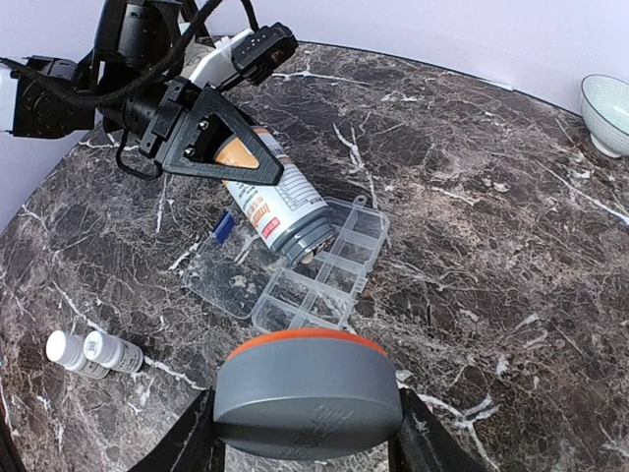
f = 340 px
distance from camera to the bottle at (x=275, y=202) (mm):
225
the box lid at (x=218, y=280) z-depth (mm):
293
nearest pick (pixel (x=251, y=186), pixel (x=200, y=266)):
pixel (x=251, y=186)
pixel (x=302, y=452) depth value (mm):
86
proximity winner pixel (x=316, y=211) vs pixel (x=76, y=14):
pixel (x=316, y=211)
